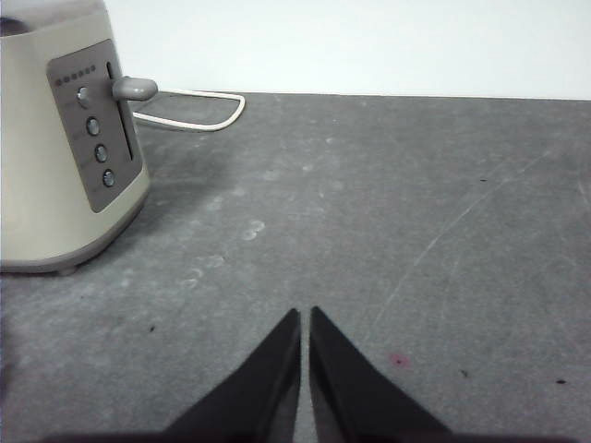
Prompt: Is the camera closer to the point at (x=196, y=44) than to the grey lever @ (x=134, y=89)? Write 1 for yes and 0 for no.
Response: 0

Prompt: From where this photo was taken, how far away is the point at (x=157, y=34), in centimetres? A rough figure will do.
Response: 71 cm

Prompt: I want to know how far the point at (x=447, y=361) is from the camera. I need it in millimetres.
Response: 255 mm

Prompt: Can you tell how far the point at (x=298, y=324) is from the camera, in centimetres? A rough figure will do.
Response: 11 cm

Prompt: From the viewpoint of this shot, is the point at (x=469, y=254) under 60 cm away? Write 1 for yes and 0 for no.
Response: 1

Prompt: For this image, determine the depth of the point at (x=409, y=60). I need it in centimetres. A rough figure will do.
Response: 67 cm

